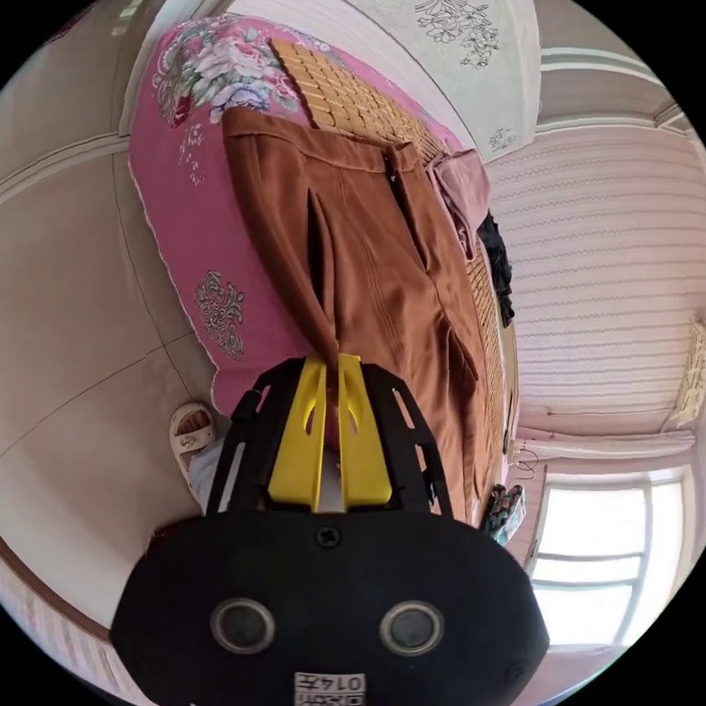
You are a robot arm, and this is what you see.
### Give me the depth of the spot at pixel (219, 406). Tell me briefly.
About 0.374 m.

### Give me the depth of the spot at pixel (371, 466). Tell me briefly.
About 0.070 m.

### Give me the depth of the spot at pixel (472, 237). Tell me briefly.
About 0.488 m.

